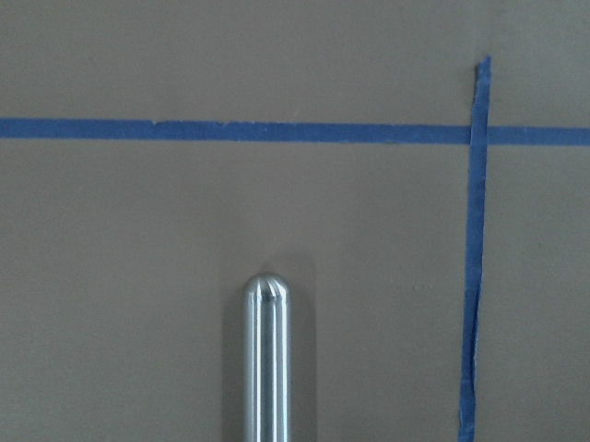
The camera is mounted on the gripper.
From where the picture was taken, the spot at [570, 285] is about 24.1 centimetres away.
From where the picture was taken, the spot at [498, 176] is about 23.0 centimetres away.
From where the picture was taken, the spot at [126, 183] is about 21.1 centimetres away.
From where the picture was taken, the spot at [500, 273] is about 23.6 centimetres away.
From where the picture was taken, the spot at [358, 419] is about 23.5 centimetres away.
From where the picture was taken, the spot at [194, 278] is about 21.9 centimetres away.
